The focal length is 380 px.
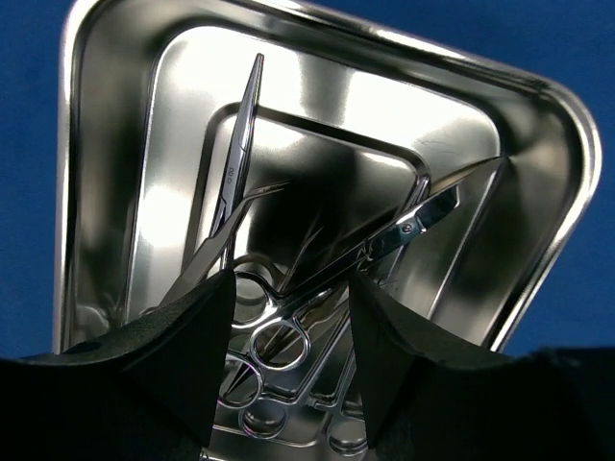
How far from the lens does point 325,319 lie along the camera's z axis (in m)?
0.168

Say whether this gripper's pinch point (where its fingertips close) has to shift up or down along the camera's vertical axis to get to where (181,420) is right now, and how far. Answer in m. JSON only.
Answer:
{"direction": "down", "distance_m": 0.026}

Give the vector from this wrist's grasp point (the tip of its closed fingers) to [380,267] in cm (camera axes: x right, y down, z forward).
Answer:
(3.7, -0.3, 1.3)

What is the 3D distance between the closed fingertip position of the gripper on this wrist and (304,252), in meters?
0.021

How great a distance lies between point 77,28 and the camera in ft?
0.332

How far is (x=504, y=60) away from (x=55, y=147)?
0.597 feet

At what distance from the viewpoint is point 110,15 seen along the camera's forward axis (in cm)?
10.5

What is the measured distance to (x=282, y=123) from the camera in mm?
150

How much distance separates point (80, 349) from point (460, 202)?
0.142 meters

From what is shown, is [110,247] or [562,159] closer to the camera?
[562,159]

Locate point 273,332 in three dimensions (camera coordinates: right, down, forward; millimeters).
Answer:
(-15, 44, 171)

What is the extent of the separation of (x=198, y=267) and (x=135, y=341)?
3.72 inches

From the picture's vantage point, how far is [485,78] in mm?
105

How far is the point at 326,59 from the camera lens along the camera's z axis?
139mm

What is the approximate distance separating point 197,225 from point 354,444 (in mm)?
149

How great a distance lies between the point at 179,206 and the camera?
0.164 meters

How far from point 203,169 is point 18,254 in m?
0.101

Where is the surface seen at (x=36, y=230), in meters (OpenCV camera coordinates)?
(-0.123, -0.002, 0.171)

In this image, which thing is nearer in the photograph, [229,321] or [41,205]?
[229,321]

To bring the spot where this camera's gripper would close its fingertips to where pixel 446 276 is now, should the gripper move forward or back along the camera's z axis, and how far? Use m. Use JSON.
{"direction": "forward", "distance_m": 0.022}

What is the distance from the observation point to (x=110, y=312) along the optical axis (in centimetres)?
18.0

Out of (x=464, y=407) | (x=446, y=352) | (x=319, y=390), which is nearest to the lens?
(x=464, y=407)

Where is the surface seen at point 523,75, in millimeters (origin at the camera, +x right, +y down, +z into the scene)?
(59, -43, 102)

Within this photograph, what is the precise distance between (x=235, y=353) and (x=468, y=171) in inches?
5.09

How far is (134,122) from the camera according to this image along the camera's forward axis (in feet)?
0.481

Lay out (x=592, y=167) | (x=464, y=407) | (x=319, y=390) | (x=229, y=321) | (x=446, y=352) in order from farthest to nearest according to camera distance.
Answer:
1. (x=319, y=390)
2. (x=229, y=321)
3. (x=592, y=167)
4. (x=446, y=352)
5. (x=464, y=407)

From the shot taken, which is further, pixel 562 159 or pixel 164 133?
pixel 164 133
